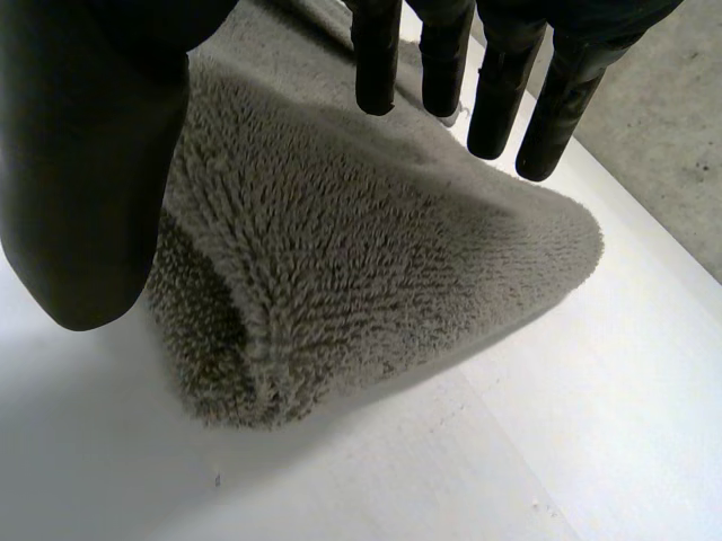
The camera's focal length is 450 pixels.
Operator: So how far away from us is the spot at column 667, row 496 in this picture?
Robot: 19.6 centimeters.
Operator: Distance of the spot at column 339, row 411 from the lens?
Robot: 12.9 centimeters.
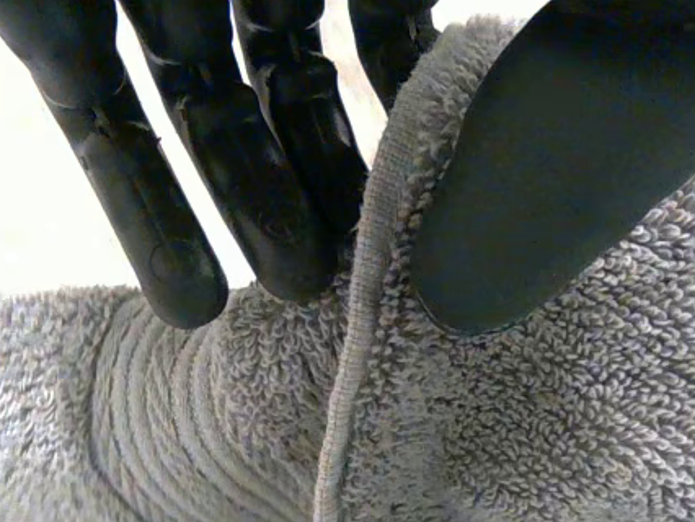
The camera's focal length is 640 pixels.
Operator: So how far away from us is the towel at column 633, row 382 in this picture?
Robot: 11.4 centimeters.
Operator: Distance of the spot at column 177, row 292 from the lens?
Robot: 12.1 centimeters.
